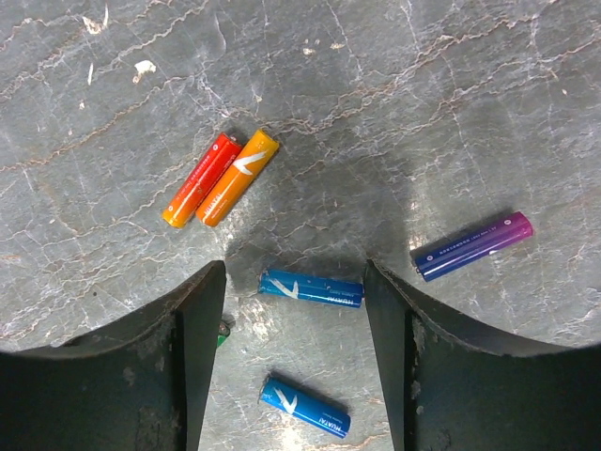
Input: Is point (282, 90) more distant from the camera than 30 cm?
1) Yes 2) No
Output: 2
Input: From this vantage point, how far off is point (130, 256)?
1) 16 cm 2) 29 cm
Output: 1
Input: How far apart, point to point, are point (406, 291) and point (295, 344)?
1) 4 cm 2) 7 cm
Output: 2
